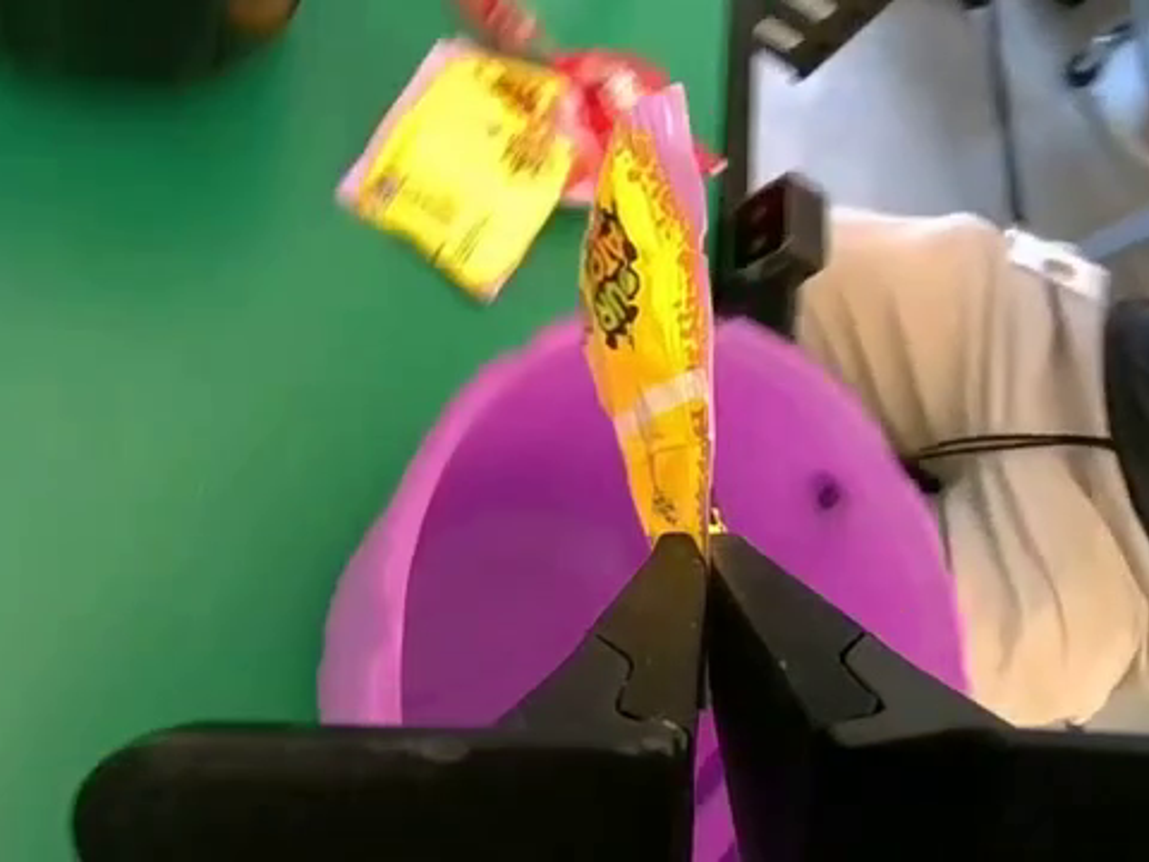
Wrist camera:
Q: Is the yellow packet located at [458, 175] too broad to fit between fingers with a 3 cm opening? (Y/N)
A: Y.
Q: As the image shows it, is the yellow packet located at [458, 175] left or right of the gummy packet located at [645, 283]?
A: left
Q: If the yellow packet located at [458, 175] is the reference, is the gummy packet located at [645, 283] closer to the camera or farther away?
A: closer
Q: Answer down or up: on screen, which way is the red packet located at [611, 75] from the gummy packet located at [645, 283]?
A: up
Q: If the red packet located at [611, 75] were pushed to the gummy packet located at [645, 283], would it move closer to the viewer or farther from the viewer?
A: closer
